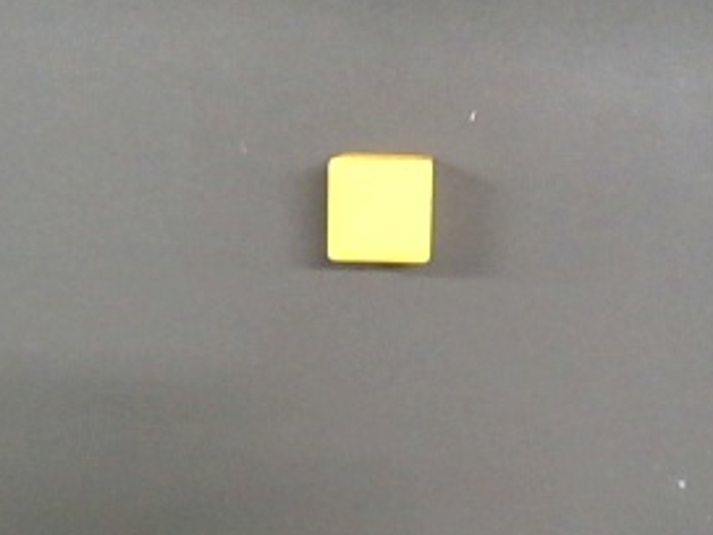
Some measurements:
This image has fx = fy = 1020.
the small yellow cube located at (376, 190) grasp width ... 5.0 centimetres.
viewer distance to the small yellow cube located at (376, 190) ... 49.5 centimetres.
